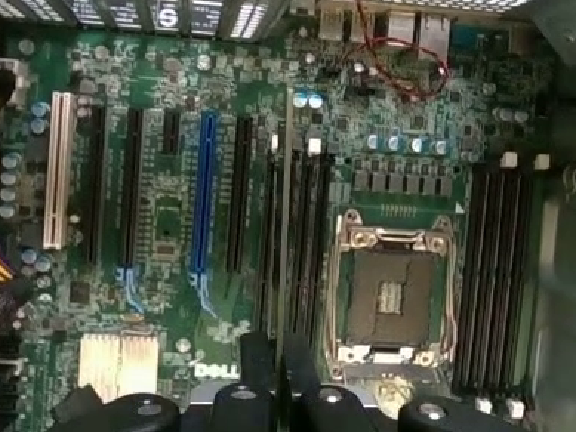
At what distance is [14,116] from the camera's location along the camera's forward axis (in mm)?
311

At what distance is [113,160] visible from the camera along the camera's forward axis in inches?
12.73

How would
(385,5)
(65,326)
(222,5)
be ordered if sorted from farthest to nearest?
(65,326) > (385,5) > (222,5)

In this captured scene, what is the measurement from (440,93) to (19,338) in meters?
0.28

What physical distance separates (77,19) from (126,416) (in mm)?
256

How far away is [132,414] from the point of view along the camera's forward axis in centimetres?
9.8

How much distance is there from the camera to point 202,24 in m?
0.29

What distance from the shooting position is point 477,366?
1.229 ft

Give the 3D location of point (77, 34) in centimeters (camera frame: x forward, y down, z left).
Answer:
(31.4, -10.3, 11.9)

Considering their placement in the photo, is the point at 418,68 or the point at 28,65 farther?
the point at 418,68

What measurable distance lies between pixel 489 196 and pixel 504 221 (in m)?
0.02

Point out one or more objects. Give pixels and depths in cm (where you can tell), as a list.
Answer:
- ram [286,194]
- matching black group [492,272]: 37.1 cm
- insertion slot group [313,246]: 34.8 cm
- CPU socket [391,293]: 36.2 cm

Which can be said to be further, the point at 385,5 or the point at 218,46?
the point at 218,46

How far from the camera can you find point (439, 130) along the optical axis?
0.36 metres

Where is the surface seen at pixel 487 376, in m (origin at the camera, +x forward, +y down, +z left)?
(0.376, 0.098, -0.121)

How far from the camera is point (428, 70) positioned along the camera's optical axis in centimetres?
34.8

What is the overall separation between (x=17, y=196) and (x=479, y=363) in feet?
0.96

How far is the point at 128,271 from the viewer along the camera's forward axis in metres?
0.32
